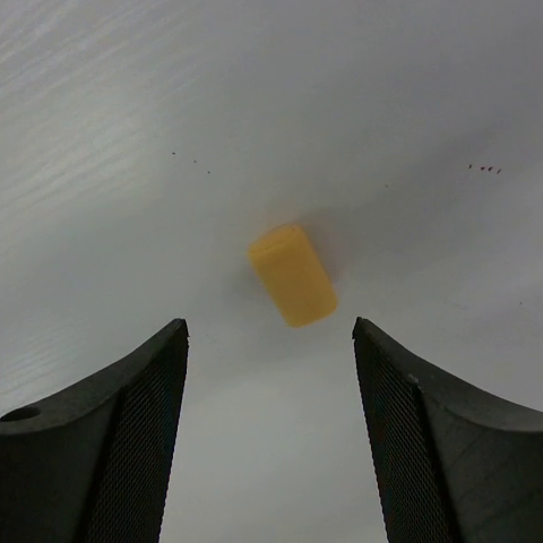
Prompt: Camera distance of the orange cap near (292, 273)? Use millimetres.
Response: About 173 mm from the camera.

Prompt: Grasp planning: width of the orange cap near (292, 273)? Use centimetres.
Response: Around 2.5 cm, I'd say.

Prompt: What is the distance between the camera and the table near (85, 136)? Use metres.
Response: It's about 0.152 m away.

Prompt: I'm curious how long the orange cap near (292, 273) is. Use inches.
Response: 1.6 in.

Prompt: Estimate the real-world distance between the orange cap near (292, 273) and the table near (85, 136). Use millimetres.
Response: They're about 89 mm apart.

